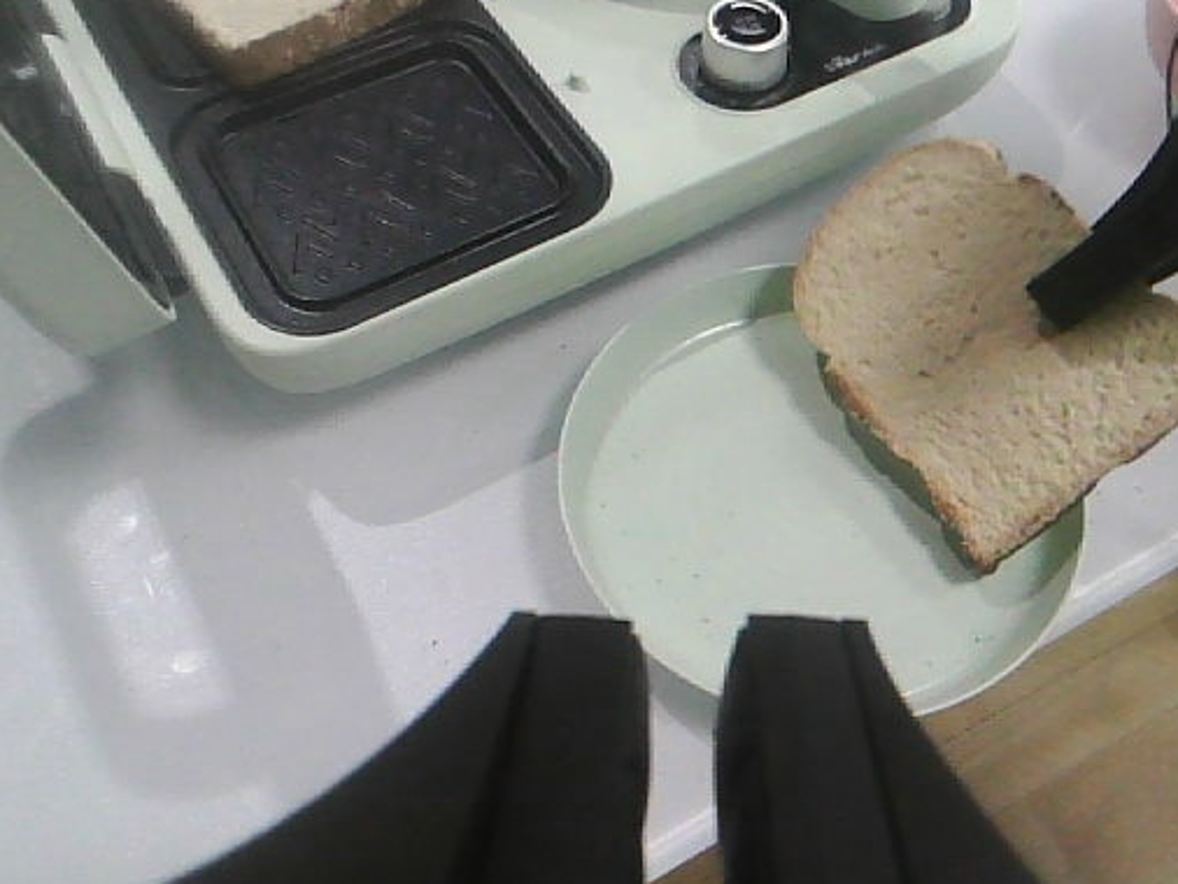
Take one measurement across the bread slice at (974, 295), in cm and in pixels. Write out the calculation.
Real size ≈ 13.2 cm
Edges: (874, 170), (1111, 466)
Size in pixels = √((1111 − 874)² + (466 − 170)²) = 379 px
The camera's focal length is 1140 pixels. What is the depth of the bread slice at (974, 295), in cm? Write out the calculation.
Depth = focal length × real size / size in pixels = 1140 × 13.2 / 379 = 39.7 cm
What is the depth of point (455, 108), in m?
0.443
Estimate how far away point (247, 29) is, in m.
0.433
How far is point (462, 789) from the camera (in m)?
0.082
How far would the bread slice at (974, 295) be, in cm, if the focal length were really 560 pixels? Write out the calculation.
Depth = focal length × real size / size in pixels = 560 × 13.2 / 379 = 19.5 cm
